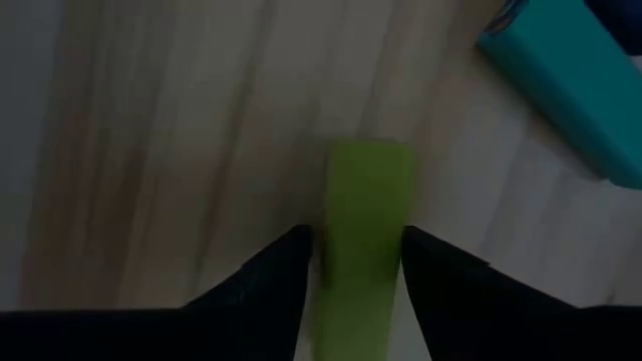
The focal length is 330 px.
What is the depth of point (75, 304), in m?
0.09
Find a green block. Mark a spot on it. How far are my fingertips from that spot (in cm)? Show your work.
Where the fingertips would meet: at (355, 238), depth ≈ 10.9 cm
Green block: at (368, 196), depth ≈ 9.3 cm
Ahead = object depth - fingertip depth = 9.3 - 10.9 = -1.6 cm
Right of the fingertips ≈ 0.2 cm
Down from the fingertips ≈ -1.5 cm
Straight-line distance = √(ahead² + right² + down²) = √((-1.6)² + 0.2² + (-1.5)²) = 2.2 cm
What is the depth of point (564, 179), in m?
0.10
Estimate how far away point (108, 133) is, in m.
0.08
